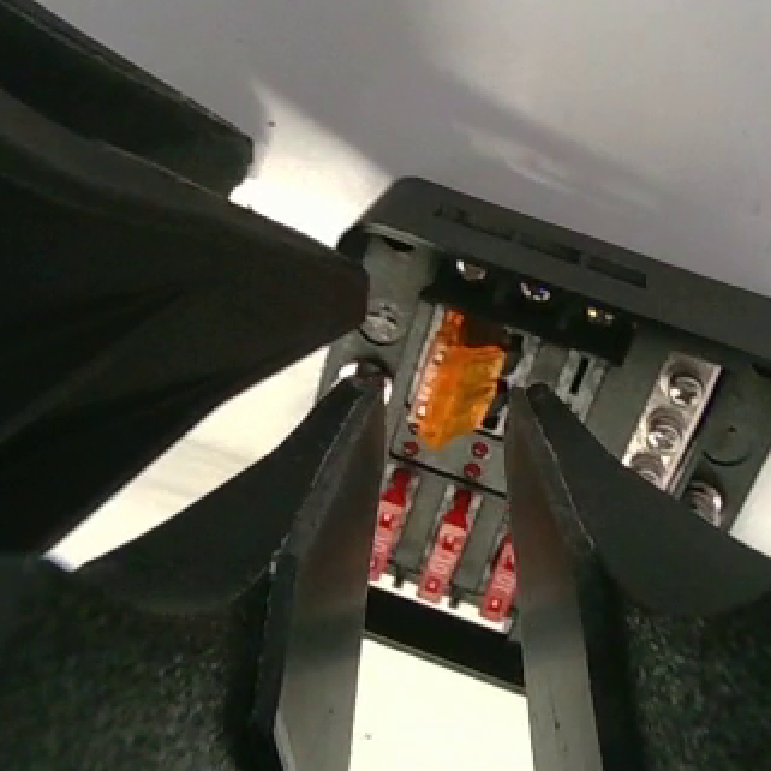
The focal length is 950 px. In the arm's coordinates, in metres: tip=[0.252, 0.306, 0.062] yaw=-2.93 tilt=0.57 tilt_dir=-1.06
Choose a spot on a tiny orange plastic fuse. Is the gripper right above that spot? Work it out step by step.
Tiny orange plastic fuse: pixel (462, 375)
Where the gripper would land: (449, 354)
Offset right in the picture ~ 0.002 m
Offset up in the picture ~ -0.004 m
Picture right, in the arm's axes = (cos(yaw), sin(yaw)) = (cos(-2.93), sin(-2.93)) = (-0.978, -0.210)
Picture up, in the arm's axes = (-sin(yaw), cos(yaw)) = (0.210, -0.978)
Move = offset right * picture right + offset up * picture up = 0.002 * (-0.978, -0.210) + (-0.004) * (0.210, -0.978) = (-0.003, 0.003) m
New position = tip + move = (0.252, 0.306) + (-0.003, 0.003) = (0.249, 0.309) m
Length of the move = sqrt((-0.003)**2 + 0.003**2) = 0.004 m
Lined up (within 0.02 m)? 0.004 < 0.02, so yes
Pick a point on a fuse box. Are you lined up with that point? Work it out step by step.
Fuse box: pixel (697, 375)
Where the gripper would land: (449, 354)
Offset right in the picture ~ 0.044 m
Offset up in the picture ~ -0.002 m
Picture right, in the arm's axes = (cos(yaw), sin(yaw)) = (cos(-2.93), sin(-2.93)) = (-0.978, -0.210)
Picture up, in the arm's axes = (-sin(yaw), cos(yaw)) = (0.210, -0.978)
Move = offset right * picture right + offset up * picture up = 0.044 * (-0.978, -0.210) + (-0.002) * (0.210, -0.978) = (-0.043, -0.007) m
New position = tip + move = (0.252, 0.306) + (-0.043, -0.007) = (0.209, 0.299) m
Length of the move = sqrt((-0.043)**2 + (-0.007)**2) = 0.044 m
Lined up (within 0.02 m)? 0.044 >= 0.02, so no
